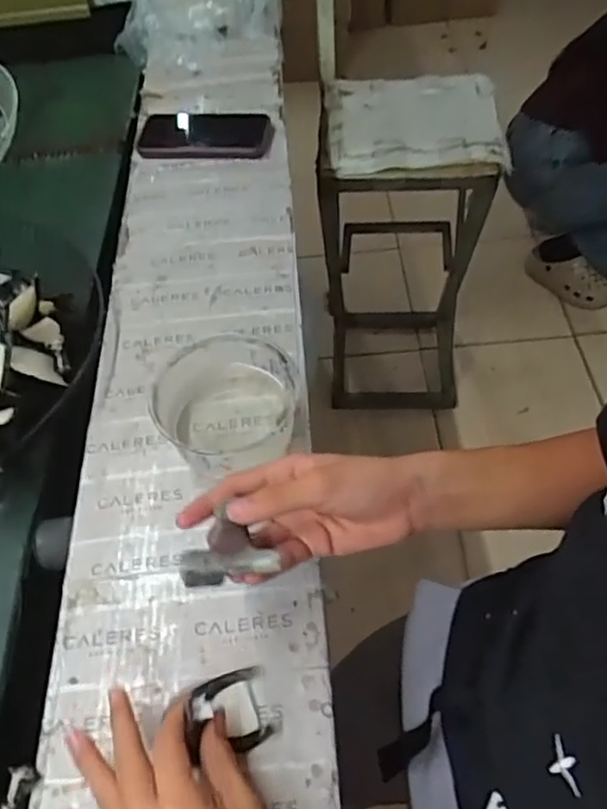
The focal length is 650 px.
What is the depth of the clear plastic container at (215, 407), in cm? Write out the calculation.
Edges: (150, 405), (297, 405)
Actual size ≈ 12.1 cm
Apparent size = 297 - 150 = 147 px
Distance = focal length × actual size / apparent size = 650 × 12.1 / 147 = 53.5 cm
